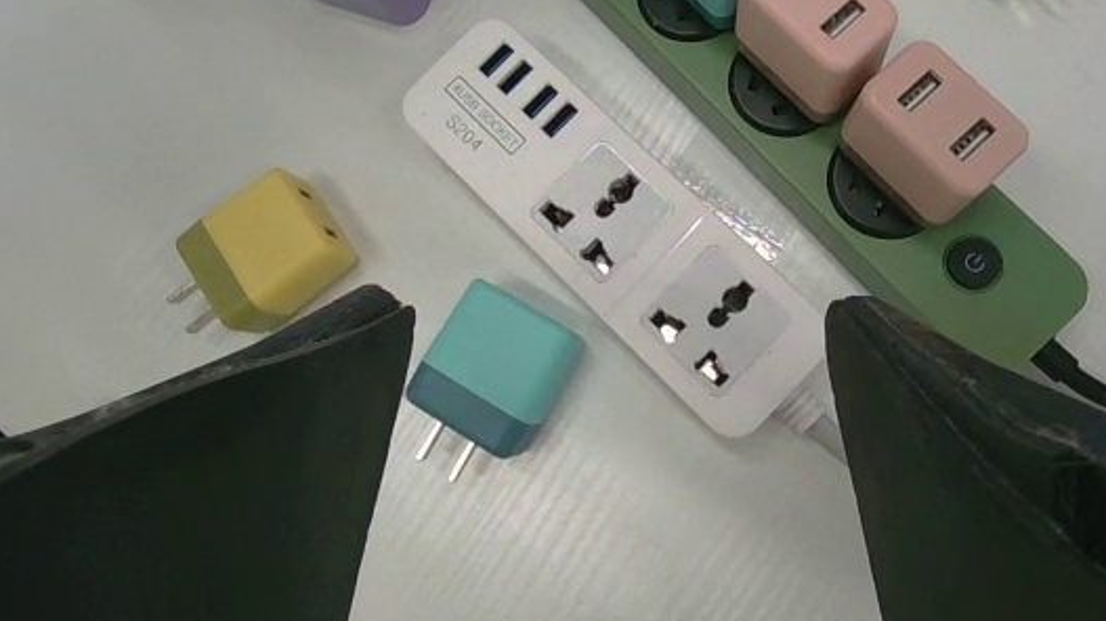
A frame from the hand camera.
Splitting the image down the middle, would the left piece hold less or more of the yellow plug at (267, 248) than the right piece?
more
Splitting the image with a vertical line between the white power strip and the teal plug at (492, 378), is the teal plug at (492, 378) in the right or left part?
left
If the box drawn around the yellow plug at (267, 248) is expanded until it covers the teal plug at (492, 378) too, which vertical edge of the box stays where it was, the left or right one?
left
